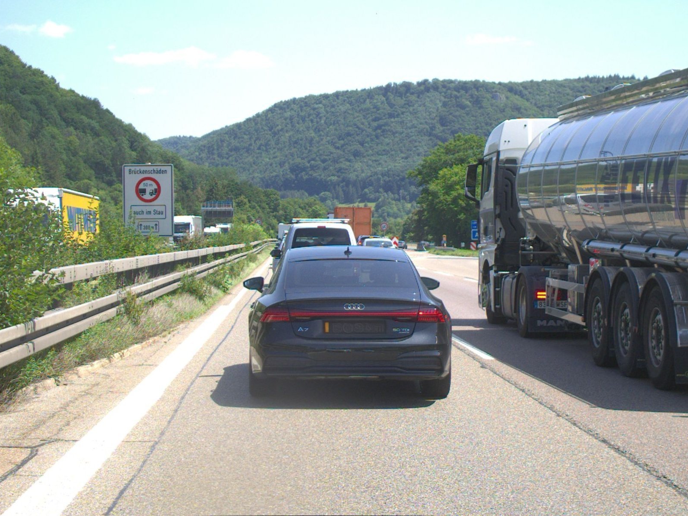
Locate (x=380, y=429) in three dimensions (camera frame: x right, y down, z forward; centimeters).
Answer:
(29, 135, 1171)

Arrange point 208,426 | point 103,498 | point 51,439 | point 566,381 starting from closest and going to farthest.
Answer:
point 103,498
point 51,439
point 208,426
point 566,381

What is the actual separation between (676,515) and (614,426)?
384 centimetres

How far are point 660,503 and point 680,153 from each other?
22.5ft

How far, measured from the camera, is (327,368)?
40.6ft

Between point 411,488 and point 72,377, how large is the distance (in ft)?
21.5

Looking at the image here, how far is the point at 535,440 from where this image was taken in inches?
442

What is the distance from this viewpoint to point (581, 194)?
19.9 m

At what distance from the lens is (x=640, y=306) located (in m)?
16.1

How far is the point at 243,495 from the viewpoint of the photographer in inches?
344

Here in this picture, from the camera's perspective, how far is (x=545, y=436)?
37.6ft

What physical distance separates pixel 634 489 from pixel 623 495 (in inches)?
10.2

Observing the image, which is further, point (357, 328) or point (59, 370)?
point (59, 370)

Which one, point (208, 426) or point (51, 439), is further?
point (208, 426)

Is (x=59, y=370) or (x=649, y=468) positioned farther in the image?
(x=59, y=370)

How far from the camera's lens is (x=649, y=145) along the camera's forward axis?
643 inches

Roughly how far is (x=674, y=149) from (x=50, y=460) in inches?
307

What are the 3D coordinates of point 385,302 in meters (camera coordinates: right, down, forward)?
(0.35, 0.37, 12.44)

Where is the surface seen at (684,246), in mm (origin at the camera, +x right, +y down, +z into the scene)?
(3499, -121, 15233)

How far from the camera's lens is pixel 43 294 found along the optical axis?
1289 centimetres

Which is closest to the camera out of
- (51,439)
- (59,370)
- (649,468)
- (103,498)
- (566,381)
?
(103,498)

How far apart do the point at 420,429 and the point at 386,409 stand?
136cm

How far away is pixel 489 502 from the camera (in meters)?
8.60
